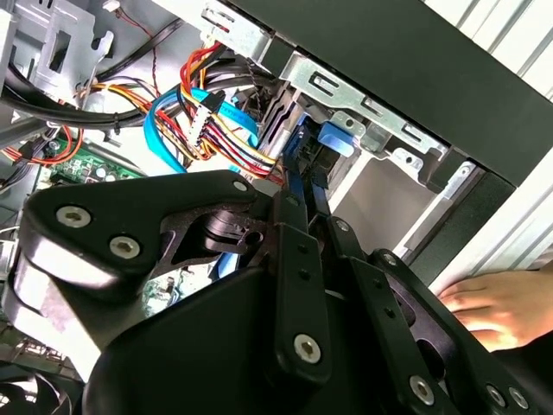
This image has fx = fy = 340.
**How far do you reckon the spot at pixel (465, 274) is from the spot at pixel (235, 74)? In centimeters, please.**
roughly 35.2 cm

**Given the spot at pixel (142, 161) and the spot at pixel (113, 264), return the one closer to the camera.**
the spot at pixel (113, 264)

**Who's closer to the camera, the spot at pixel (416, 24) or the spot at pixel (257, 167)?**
the spot at pixel (416, 24)

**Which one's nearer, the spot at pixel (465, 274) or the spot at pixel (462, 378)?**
the spot at pixel (462, 378)

